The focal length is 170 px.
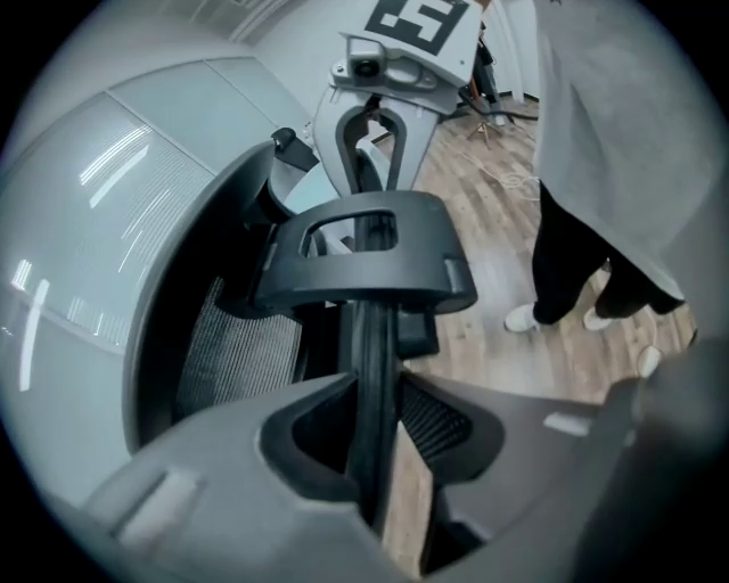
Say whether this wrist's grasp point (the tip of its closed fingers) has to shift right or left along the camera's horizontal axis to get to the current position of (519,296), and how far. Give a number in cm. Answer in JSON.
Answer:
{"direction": "right", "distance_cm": 93.8}

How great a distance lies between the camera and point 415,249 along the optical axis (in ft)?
0.310

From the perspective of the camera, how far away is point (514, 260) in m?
0.940

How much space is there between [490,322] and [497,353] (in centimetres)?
18.9

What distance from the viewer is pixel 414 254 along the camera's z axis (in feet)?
0.306

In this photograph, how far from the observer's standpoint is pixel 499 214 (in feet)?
3.605

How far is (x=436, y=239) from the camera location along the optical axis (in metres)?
0.097

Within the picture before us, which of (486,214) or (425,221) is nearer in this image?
(425,221)

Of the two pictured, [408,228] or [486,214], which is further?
[486,214]

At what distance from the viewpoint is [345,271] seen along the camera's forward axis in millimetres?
93

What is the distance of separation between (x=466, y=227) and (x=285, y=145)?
1.902 metres

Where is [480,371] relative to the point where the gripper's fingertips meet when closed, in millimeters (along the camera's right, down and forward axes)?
(653, 426, 729)

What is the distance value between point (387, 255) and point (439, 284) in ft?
0.103

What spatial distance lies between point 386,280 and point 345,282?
0.022 m

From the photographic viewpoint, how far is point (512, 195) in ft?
3.547

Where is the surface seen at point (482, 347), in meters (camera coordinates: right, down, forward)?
(0.691, 0.348, 0.884)

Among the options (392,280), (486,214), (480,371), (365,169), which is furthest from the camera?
(486,214)

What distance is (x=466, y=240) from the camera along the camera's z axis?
3.907 feet

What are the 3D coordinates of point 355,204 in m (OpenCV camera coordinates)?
(-0.007, -0.058, 0.109)

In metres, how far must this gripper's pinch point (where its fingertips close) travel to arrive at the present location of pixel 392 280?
0.063

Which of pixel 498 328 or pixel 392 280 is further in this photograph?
pixel 498 328

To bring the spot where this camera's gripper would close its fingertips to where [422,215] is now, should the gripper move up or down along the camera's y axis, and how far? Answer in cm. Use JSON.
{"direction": "up", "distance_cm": 10.1}

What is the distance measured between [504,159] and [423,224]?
2.208 m

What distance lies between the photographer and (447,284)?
0.086 meters

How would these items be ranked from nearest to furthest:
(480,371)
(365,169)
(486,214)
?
(365,169), (480,371), (486,214)

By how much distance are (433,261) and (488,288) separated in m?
1.173

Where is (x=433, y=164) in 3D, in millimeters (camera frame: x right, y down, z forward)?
(814, -1526, 1743)
